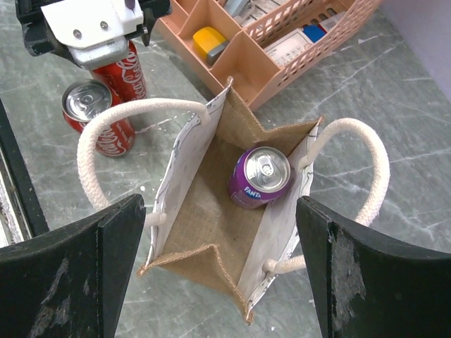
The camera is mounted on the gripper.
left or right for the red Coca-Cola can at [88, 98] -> left
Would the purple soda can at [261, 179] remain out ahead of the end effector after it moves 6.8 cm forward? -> Yes
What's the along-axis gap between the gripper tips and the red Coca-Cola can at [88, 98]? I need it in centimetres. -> 17.4
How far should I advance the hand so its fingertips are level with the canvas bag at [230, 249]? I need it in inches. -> 3.1
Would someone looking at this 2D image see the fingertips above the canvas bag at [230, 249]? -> Yes
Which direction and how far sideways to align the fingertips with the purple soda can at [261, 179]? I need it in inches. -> 1.4 to the right
